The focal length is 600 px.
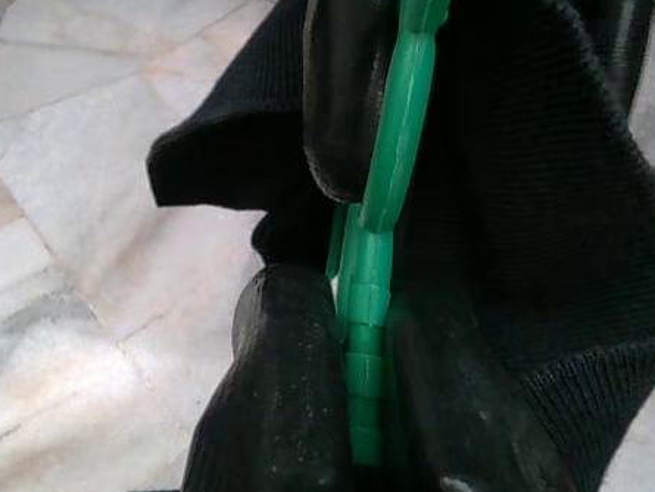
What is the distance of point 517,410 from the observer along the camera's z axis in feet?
0.202

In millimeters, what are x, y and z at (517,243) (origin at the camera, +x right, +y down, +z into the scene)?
(29, 0, 91)

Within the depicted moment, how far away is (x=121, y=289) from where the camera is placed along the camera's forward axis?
94.5 centimetres

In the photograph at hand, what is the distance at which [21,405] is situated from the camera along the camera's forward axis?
85.4cm

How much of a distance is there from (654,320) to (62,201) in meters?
1.067

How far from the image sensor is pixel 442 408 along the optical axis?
0.199ft

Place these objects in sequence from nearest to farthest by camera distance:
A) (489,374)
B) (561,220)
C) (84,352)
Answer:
1. (489,374)
2. (561,220)
3. (84,352)

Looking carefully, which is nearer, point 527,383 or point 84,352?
point 527,383

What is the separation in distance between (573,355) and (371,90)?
0.157ft

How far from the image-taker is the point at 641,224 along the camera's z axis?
0.268 feet

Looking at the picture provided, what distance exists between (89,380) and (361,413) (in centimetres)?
89.7

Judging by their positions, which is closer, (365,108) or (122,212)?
(365,108)

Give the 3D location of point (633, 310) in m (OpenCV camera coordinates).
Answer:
(0.043, 0.009, 0.085)

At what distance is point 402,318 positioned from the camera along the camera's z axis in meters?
0.074

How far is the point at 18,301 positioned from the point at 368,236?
990 mm

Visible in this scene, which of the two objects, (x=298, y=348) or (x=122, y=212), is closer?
(x=298, y=348)

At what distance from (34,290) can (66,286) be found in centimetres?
5.2

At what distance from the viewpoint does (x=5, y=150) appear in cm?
106.5

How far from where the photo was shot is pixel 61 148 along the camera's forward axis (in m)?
1.073

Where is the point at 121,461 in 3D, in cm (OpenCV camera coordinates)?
(-28.9, 30.3, 81.9)

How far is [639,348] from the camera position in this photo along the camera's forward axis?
84 mm

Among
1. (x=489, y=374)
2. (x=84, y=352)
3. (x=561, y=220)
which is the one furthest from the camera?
(x=84, y=352)
